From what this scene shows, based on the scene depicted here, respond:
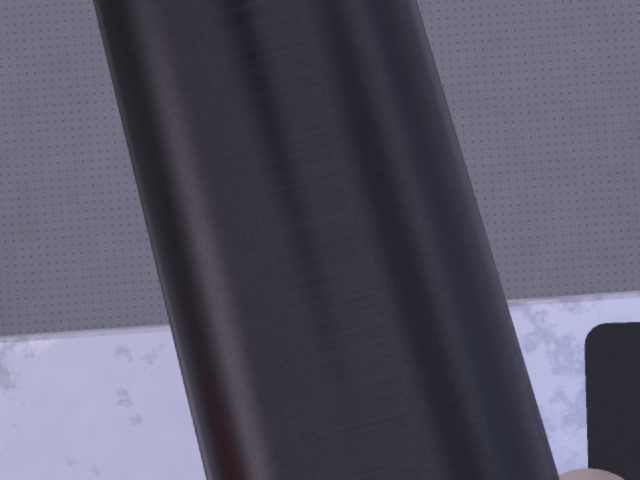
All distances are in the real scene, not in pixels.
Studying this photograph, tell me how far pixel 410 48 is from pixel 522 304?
431 mm

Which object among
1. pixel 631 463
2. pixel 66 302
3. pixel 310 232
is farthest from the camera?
pixel 66 302

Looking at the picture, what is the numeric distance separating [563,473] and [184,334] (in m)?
0.453

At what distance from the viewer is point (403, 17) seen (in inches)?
10.58

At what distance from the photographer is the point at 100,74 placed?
1471 millimetres

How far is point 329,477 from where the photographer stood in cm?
23.6

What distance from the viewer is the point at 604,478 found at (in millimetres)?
654

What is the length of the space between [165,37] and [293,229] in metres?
0.043

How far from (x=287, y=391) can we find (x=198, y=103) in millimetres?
52

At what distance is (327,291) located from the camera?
24.3 cm

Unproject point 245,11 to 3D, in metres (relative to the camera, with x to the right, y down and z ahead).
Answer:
(-0.013, -0.039, 0.256)

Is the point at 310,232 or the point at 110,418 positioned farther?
the point at 110,418

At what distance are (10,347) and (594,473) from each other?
27.0cm

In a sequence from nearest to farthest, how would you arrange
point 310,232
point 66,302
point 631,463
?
point 310,232 < point 631,463 < point 66,302

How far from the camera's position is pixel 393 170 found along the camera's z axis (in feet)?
0.826

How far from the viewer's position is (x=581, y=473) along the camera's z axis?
0.670m

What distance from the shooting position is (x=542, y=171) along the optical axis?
57.91 inches

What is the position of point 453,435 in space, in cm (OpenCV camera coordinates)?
(2.1, 3.1, 23.9)

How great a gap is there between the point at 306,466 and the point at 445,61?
1.257m

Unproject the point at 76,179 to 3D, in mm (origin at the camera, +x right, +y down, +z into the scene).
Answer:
(-239, -59, 1471)

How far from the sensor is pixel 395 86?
0.259 metres
